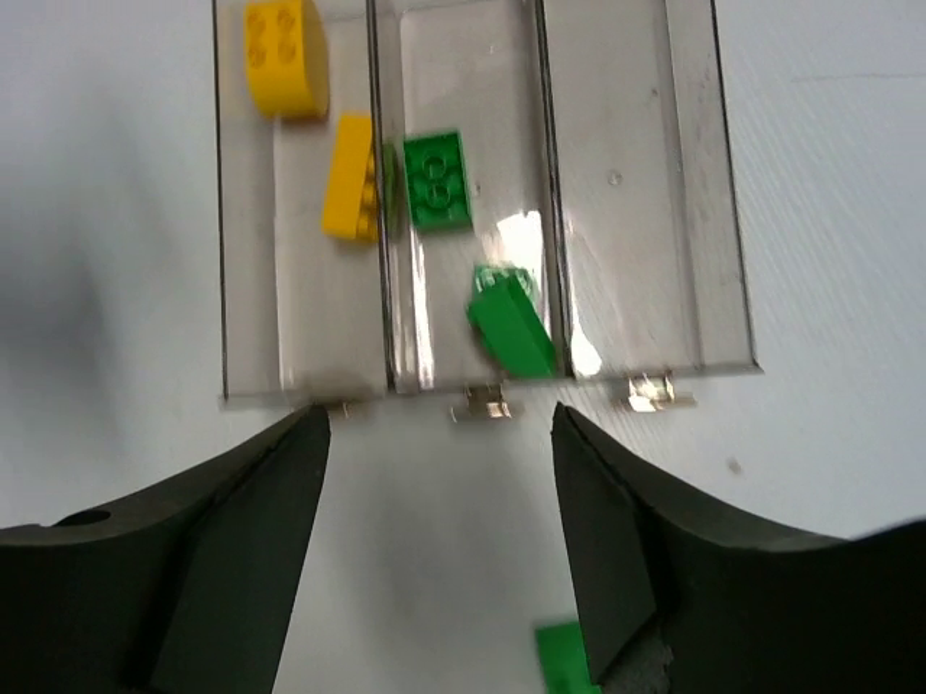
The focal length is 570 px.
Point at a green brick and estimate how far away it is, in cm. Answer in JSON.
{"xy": [436, 169], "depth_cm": 30.6}
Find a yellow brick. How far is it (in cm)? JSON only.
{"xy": [284, 32], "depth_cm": 28.9}
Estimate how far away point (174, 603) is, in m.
0.07
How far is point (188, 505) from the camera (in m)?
0.08
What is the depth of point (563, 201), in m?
0.31
